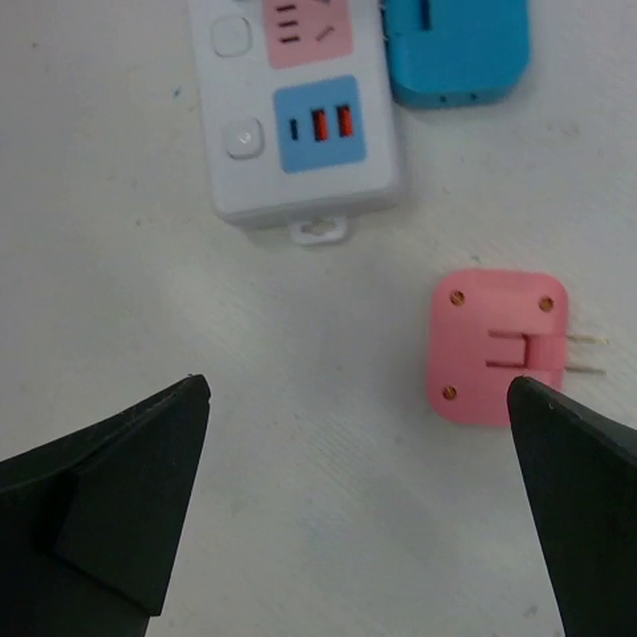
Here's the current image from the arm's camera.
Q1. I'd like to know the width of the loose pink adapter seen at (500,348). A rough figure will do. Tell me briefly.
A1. Around 2 in, I'd say.

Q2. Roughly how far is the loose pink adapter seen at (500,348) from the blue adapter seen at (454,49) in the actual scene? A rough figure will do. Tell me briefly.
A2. Just about 5 in.

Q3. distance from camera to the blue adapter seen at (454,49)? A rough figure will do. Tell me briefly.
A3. I'd estimate 8 in.

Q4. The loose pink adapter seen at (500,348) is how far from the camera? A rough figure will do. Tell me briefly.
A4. Maybe 8 in.

